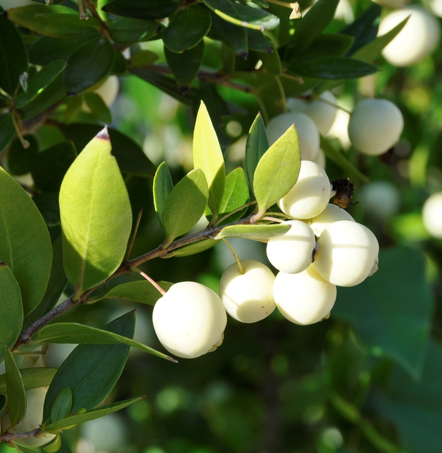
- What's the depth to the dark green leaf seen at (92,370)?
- about 12.3 centimetres
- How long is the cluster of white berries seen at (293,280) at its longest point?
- about 3.0 centimetres
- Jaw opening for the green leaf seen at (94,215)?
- about 0.9 centimetres
